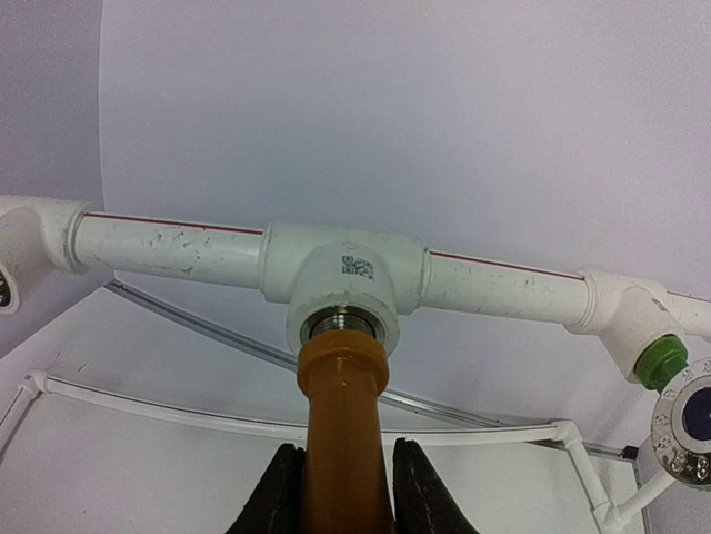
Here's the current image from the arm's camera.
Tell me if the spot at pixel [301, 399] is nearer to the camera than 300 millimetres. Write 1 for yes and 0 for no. 0
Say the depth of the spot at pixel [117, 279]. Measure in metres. roughly 0.757 metres
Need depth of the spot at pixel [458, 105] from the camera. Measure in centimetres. roughly 41.4 centimetres
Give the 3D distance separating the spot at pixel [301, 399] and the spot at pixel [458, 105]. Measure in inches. roughly 18.7 inches
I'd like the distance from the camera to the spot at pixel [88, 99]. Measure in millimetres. roughly 558 millimetres
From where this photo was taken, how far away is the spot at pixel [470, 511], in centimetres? roughly 42.6 centimetres
